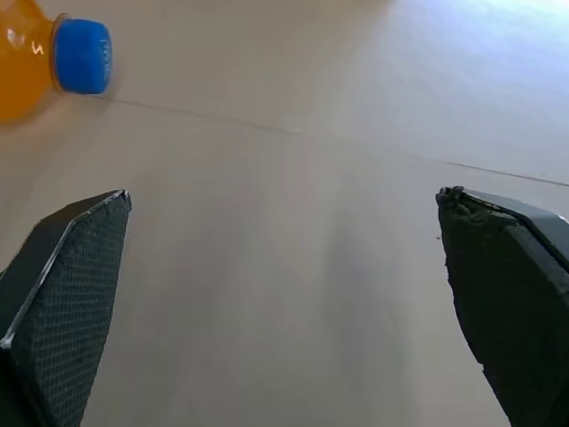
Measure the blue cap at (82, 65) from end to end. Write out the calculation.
Real span ≈ 3.1 cm
Edge pixels: (82, 20), (82, 93)
Apparent span = 93 - 20 = 73 px
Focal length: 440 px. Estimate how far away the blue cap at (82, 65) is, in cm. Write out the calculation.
Depth = focal length × real span / apparent span = 440 × 3.1 / 73 = 18.7 cm
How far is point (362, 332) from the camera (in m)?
0.13
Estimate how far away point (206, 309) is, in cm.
13.1
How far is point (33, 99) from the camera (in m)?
0.18
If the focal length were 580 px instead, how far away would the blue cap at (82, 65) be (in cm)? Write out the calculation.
Depth = focal length × real span / apparent span = 580 × 3.1 / 73 = 24.6 cm
